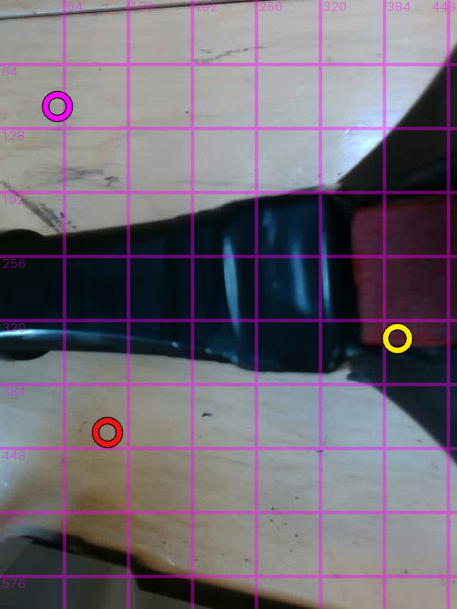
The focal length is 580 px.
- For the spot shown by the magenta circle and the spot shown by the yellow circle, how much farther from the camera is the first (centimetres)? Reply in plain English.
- Depth-wise, the spot shown by the magenta circle exceeds the spot shown by the yellow circle by 18 centimeters.
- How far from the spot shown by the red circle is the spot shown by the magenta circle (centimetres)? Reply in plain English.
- The spot shown by the magenta circle and the spot shown by the red circle are 15 centimeters apart.
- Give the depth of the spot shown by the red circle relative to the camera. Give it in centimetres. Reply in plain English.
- From the lens, the spot shown by the red circle is about 28 centimeters away.
